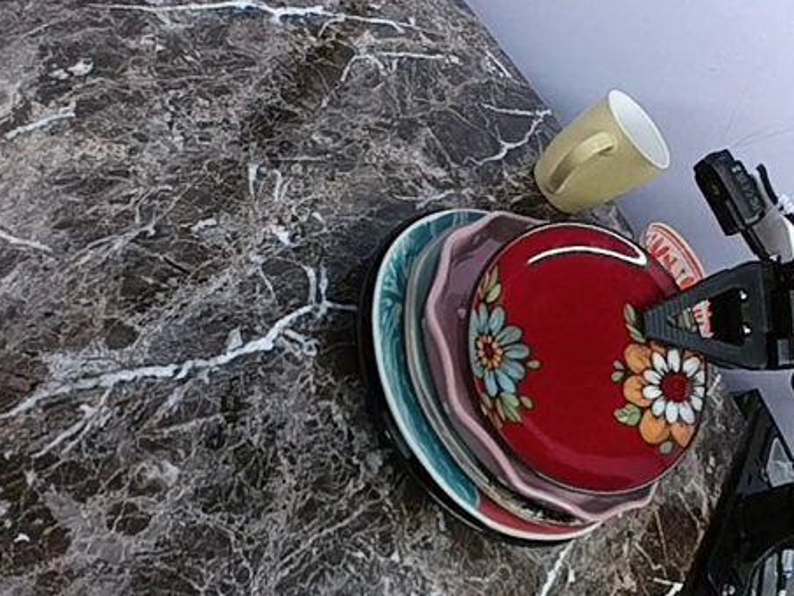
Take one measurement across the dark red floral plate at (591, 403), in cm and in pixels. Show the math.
Real span ≈ 15.5 cm
Opposite edges: (537, 227), (628, 487)
Apparent span = √((628 - 537)² + (487 - 227)²) = 275 px
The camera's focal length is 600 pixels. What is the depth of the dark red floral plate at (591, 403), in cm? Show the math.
Depth = focal length · real span / apparent span = 600 · 15.5 / 275 = 33.8 cm
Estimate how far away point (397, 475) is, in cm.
32.0
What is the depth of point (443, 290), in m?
0.311
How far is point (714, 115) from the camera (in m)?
0.575
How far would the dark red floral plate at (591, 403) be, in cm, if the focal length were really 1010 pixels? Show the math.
Depth = focal length · real span / apparent span = 1010 · 15.5 / 275 = 56.9 cm
